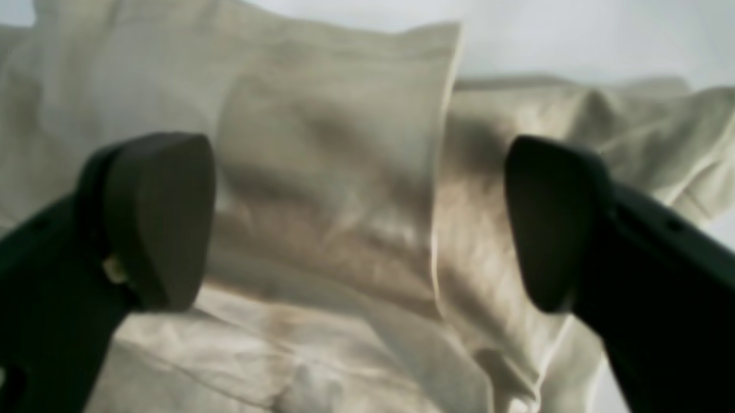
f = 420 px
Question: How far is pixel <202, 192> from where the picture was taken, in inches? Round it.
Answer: 4 inches

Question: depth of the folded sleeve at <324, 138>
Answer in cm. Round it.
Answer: 14 centimetres

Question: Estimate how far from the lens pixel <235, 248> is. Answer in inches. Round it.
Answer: 6 inches

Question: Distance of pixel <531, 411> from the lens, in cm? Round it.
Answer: 14 centimetres

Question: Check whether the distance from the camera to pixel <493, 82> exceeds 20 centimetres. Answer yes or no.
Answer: no

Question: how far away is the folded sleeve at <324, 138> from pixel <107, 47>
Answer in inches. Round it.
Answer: 3 inches

